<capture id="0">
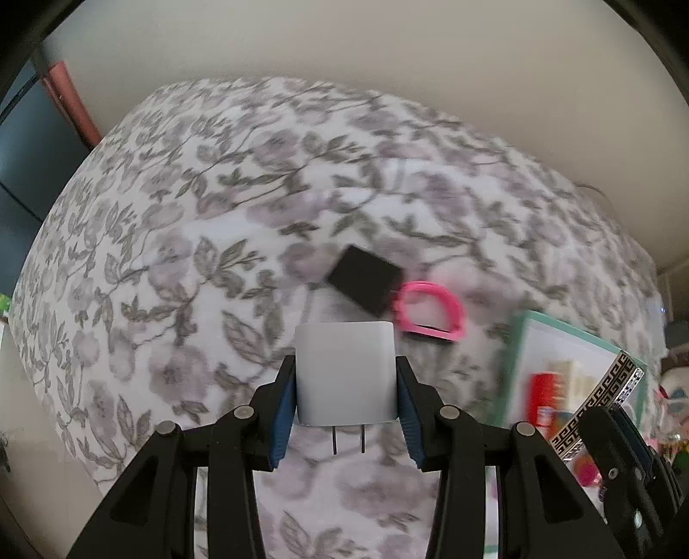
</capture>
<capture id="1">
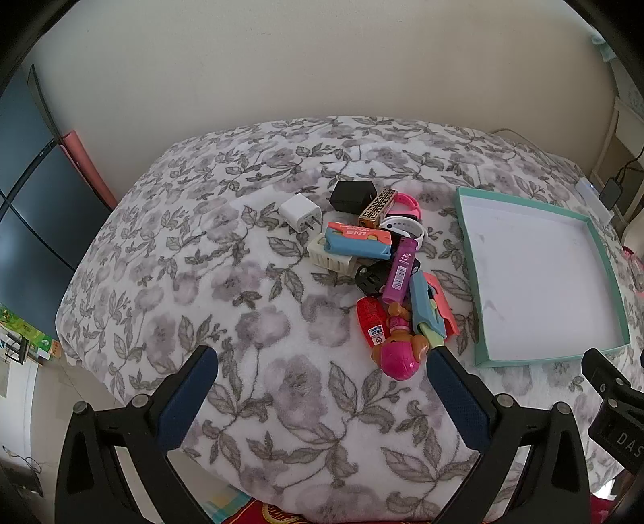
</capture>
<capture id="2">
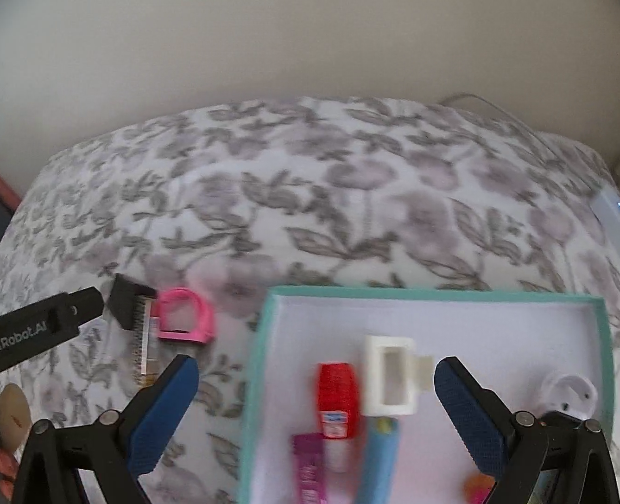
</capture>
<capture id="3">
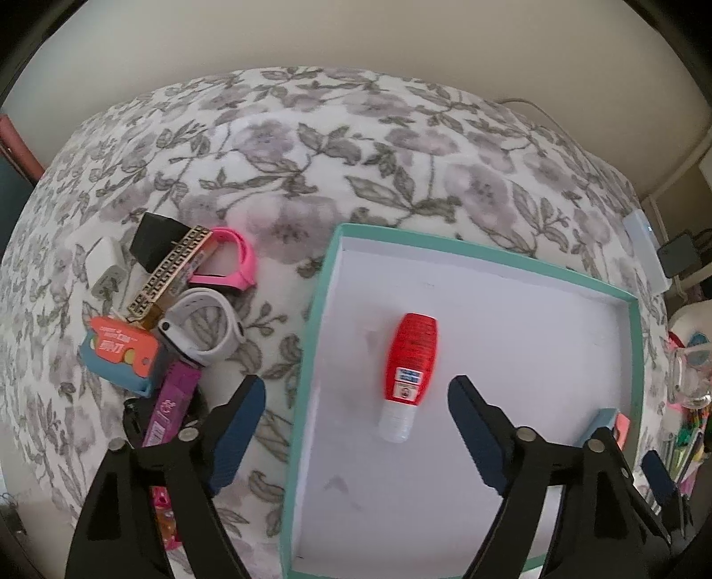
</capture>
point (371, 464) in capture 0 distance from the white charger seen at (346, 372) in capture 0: 13.5 cm.
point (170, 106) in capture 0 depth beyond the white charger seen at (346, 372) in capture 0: 24.2 cm.
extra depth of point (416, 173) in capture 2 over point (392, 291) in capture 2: 8.3 cm.
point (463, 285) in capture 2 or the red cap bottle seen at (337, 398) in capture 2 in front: The red cap bottle seen at (337, 398) in capture 2.
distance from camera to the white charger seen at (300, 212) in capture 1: 30.8 cm.
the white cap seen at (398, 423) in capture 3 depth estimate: 14.1 cm.
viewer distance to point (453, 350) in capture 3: 16.8 cm.
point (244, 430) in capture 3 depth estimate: 8.3 cm.
